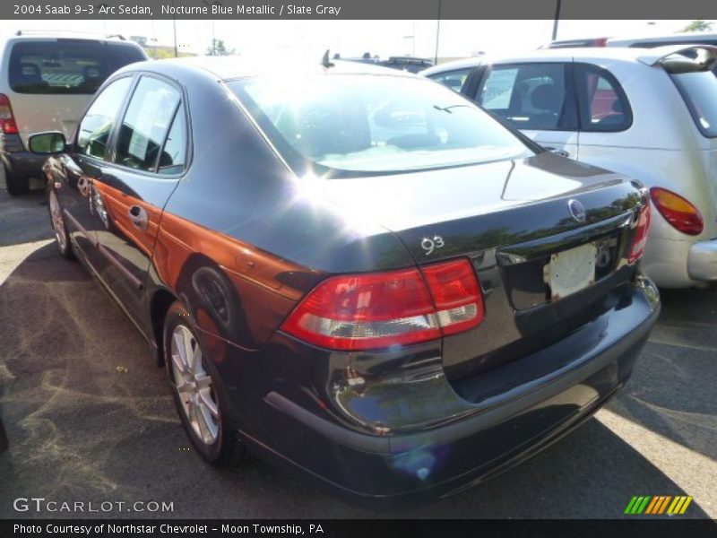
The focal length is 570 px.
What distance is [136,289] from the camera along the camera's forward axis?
9.04ft

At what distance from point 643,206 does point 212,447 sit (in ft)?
6.49

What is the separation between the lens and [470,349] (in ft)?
5.57

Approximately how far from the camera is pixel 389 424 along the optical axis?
61.6 inches

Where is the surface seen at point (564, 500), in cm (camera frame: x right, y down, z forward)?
(80, 90, 221)

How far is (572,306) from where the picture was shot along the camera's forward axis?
6.56ft

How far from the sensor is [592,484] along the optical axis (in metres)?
2.30

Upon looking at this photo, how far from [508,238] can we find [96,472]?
192 cm

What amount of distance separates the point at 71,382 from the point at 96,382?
0.13 metres

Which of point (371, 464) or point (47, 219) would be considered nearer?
point (371, 464)

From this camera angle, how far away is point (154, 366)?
10.5 ft

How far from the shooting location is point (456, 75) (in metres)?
5.20

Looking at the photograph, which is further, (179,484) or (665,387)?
(665,387)

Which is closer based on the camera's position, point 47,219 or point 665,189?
point 665,189

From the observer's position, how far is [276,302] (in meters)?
1.70

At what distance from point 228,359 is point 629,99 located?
3.16 metres

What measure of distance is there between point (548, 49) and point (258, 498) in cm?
410

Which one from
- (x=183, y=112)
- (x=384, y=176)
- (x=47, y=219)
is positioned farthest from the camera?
(x=47, y=219)

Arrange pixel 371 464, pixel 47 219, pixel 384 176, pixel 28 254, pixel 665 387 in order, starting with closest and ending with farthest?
pixel 371 464 < pixel 384 176 < pixel 665 387 < pixel 28 254 < pixel 47 219

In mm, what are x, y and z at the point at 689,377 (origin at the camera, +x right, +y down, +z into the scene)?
(1795, 585, 3090)

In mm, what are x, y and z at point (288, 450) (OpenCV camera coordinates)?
(-222, 572, 1797)

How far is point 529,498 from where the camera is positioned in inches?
87.7

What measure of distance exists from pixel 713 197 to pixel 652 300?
5.10 ft
